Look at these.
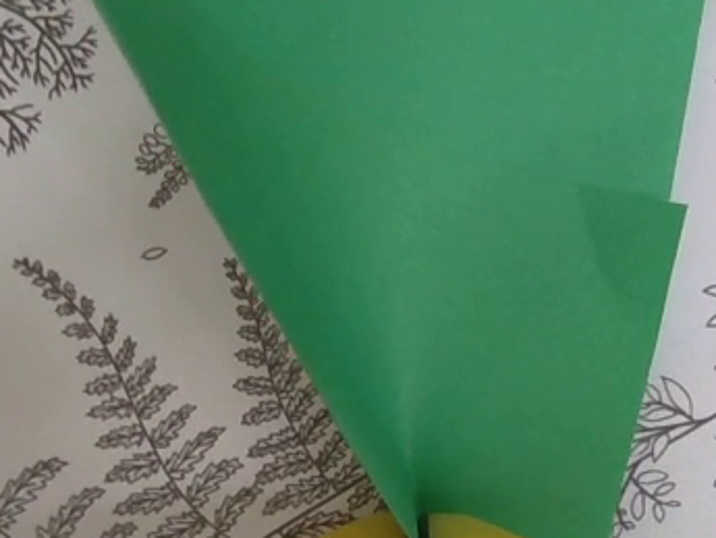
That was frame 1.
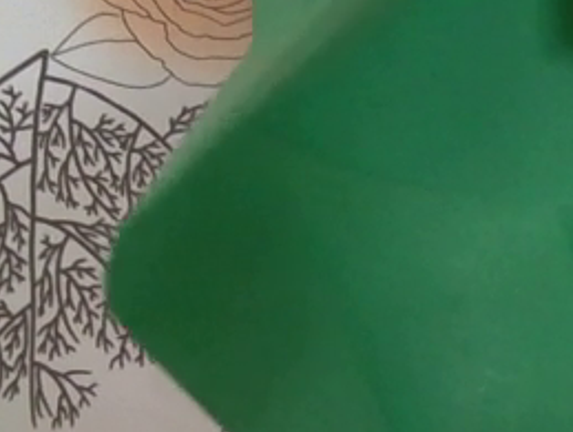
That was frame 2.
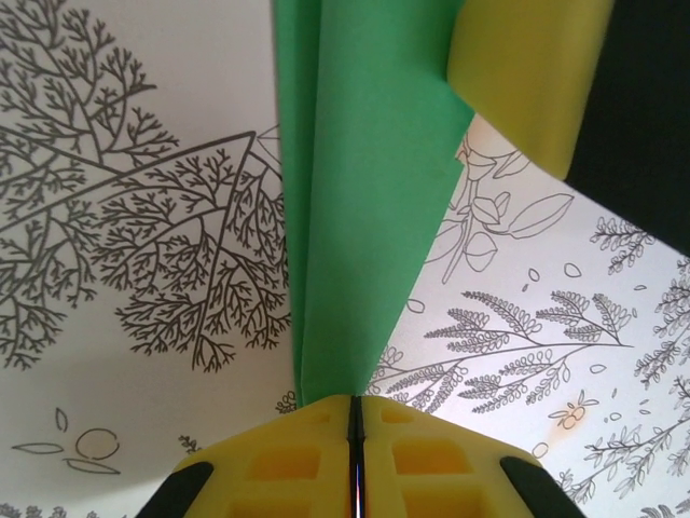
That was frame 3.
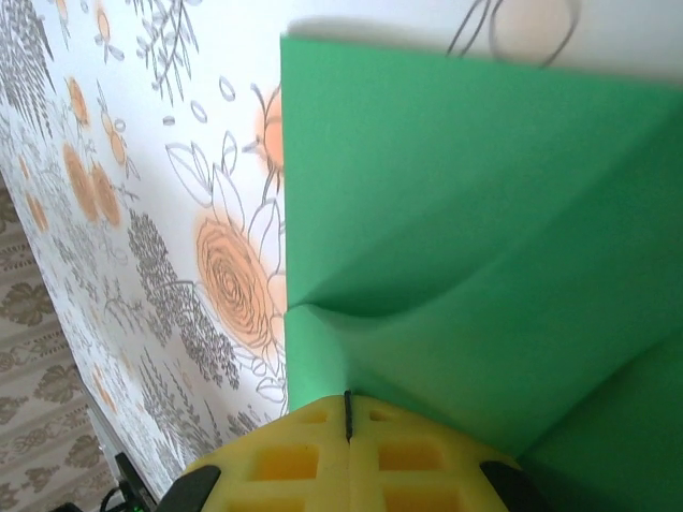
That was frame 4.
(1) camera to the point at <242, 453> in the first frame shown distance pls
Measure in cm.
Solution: 10.3 cm
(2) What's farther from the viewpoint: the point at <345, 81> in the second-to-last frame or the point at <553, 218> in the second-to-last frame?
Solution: the point at <553, 218> in the second-to-last frame
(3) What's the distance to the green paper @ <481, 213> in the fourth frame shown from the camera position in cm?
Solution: 5.4 cm
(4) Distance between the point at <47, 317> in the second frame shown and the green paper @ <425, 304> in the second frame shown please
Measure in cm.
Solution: 5.1 cm
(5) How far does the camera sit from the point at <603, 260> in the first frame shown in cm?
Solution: 10.0 cm
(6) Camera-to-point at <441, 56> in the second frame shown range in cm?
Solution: 9.2 cm
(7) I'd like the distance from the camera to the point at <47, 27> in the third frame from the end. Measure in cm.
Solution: 12.4 cm
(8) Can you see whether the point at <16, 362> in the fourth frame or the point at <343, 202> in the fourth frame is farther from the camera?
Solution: the point at <16, 362> in the fourth frame
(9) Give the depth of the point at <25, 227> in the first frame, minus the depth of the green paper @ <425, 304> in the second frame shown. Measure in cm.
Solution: 2.7 cm
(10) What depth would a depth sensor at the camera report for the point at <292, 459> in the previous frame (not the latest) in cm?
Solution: 7.1 cm
